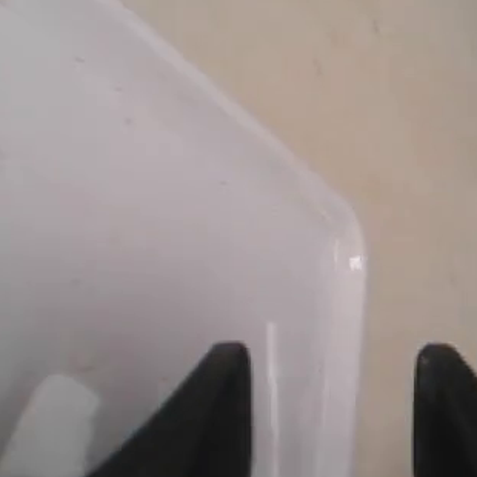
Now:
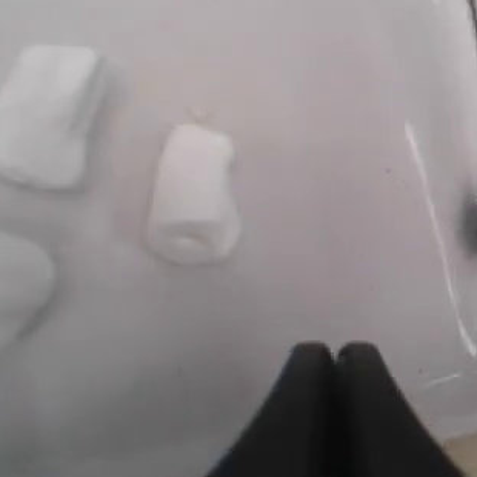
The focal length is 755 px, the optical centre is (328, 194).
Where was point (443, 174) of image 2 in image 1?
[292, 437]
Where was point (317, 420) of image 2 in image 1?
on the gripper
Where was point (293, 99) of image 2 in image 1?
[169, 356]
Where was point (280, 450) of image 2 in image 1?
on the gripper
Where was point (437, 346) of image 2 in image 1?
out of view
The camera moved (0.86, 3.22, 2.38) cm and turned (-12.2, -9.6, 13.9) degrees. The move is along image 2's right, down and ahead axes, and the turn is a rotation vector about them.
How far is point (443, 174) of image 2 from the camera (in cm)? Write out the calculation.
Same point in image 1: (292, 437)
Lens distortion: small
With the camera's turn undone = (292, 437) rotated by (12.2, 9.6, -13.9) degrees = (456, 258)
Shift in y = 258 - 174 = 84 px
Pixels from centre = 258 - 194 = 64 px
Depth = (focal length * move down - pixels from centre * move ahead) / shift = (755 * 3.22 - 64 * 2.38) / 84 = (2431.1 - 152.32) / 84 = 2278.78 / 84 = 27.1 cm
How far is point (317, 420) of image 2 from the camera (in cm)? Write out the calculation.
Same point in image 1: it moves with the camera, so can't triangulate
Estimated depth ≈ 9.1 cm
